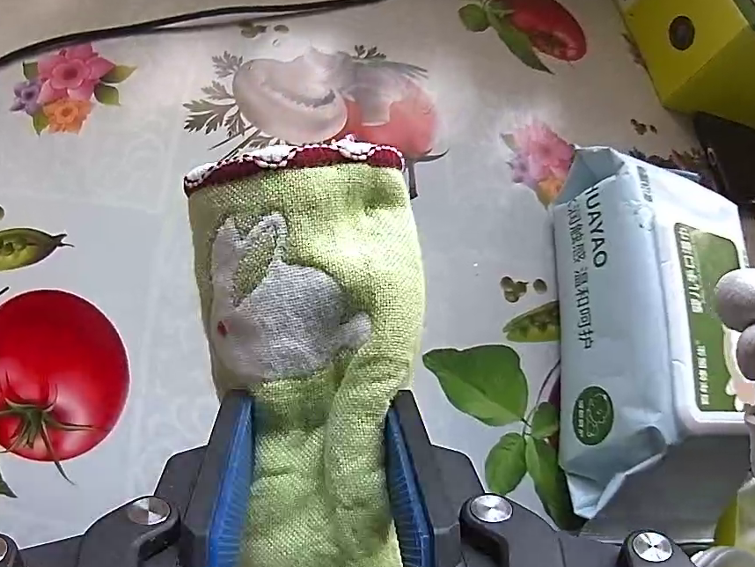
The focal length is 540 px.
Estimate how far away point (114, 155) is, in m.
0.224
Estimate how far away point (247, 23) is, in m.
0.262
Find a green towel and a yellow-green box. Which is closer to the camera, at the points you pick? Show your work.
Green towel: at (308, 272), depth ≈ 11.7 cm
Yellow-green box: at (714, 54), depth ≈ 25.9 cm
Compare the depths: 11.7 < 25.9
Closer to the camera: green towel
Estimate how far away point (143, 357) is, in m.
0.200
